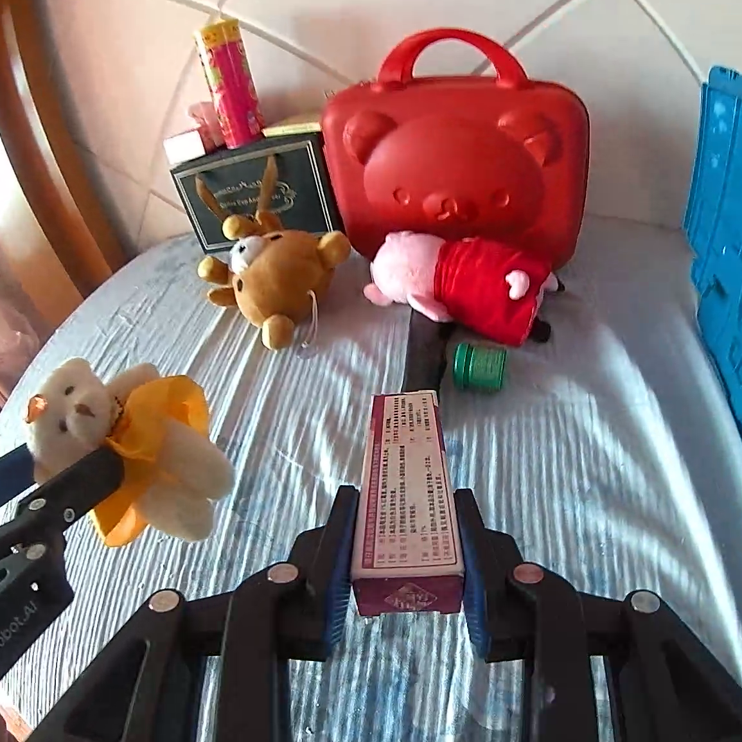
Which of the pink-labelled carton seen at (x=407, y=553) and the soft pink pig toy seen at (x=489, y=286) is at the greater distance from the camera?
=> the soft pink pig toy
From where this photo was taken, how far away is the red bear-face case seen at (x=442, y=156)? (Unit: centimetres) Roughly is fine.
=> about 34 cm
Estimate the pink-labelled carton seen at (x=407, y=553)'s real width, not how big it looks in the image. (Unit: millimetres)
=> about 26 mm
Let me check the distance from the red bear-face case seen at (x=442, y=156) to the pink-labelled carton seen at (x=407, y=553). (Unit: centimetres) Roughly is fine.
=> about 37 cm
